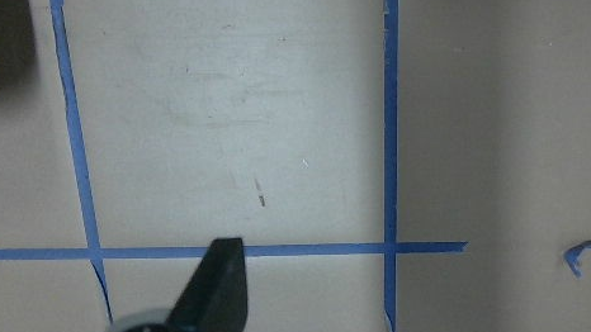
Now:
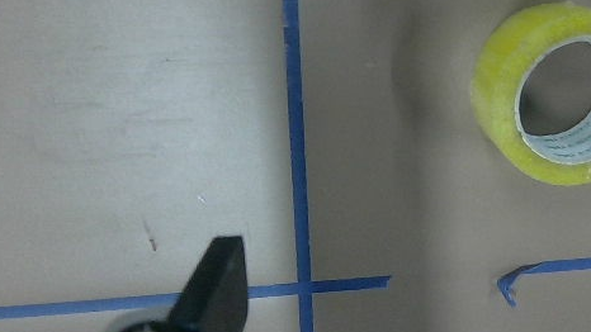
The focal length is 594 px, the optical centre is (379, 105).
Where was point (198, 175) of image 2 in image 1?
[303, 142]
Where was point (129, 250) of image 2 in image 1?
[241, 204]
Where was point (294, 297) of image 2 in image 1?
[380, 255]
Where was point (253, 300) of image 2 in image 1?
[342, 256]
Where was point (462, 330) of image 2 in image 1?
[528, 296]
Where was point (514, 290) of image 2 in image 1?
[579, 262]
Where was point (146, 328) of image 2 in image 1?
on the gripper
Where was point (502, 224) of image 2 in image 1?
[570, 201]
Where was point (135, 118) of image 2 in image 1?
[253, 89]
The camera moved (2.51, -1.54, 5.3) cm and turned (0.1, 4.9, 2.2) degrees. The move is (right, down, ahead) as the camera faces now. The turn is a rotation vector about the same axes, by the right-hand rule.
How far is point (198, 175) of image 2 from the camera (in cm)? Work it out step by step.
Match in image 1: (303, 142)
Lens distortion: small
With the camera's turn undone = (303, 142) rotated by (-0.1, -4.9, -2.2) degrees = (252, 148)
Shift in x = 252 − 198 = 54 px
Pixels from centre = 252 − 379 = -127 px
Depth = (focal length × move right − pixels from centre × move ahead) / shift = (594 × 2.51 − (-127) × 5.3) / 54 = (1490.94 − (-673.1)) / 54 = 2164.04 / 54 = 40.1 cm
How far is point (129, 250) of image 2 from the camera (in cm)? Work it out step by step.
Match in image 1: (241, 204)
Lens distortion: small
With the camera's turn undone = (241, 204) rotated by (-0.1, -4.9, -2.2) degrees = (190, 214)
Shift in x = 190 − 129 = 61 px
Pixels from centre = 190 − 379 = -189 px
Depth = (focal length × move right − pixels from centre × move ahead) / shift = (594 × 2.51 − (-189) × 5.3) / 61 = (1490.94 − (-1001.7)) / 61 = 2492.64 / 61 = 40.9 cm
